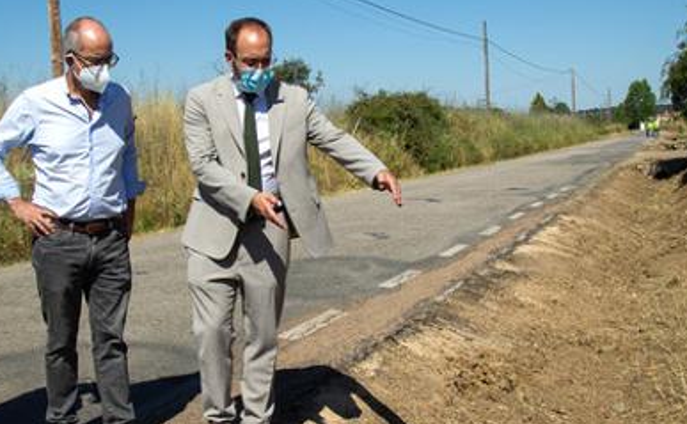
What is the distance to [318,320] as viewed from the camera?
739 cm

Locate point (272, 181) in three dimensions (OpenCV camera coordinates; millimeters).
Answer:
(-308, -130, 4264)

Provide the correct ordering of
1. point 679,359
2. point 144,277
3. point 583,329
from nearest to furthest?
point 679,359, point 583,329, point 144,277

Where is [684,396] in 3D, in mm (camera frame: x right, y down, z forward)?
(2093, 1133, 5926)

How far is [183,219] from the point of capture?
15508 millimetres

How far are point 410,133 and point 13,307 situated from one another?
22067mm

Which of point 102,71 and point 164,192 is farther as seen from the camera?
point 164,192

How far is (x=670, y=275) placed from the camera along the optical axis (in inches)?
379

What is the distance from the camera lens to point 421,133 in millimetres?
29892

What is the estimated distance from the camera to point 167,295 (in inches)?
342

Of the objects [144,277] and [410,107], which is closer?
[144,277]

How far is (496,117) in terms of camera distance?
45395mm

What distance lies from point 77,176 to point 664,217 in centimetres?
1208

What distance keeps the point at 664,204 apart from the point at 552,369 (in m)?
10.7

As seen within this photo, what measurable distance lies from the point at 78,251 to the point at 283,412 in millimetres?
1388

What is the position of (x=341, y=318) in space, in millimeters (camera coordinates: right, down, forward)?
(-13, 810, 7411)

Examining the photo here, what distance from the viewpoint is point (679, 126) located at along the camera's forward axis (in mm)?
19667

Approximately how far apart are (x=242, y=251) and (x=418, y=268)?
5.72 metres

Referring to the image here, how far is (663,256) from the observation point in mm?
11136

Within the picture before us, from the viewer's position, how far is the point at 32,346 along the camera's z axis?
6.83m

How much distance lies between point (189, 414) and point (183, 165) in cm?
1234

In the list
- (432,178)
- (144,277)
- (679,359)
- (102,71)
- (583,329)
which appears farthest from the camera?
(432,178)

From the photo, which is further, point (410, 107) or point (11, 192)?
point (410, 107)
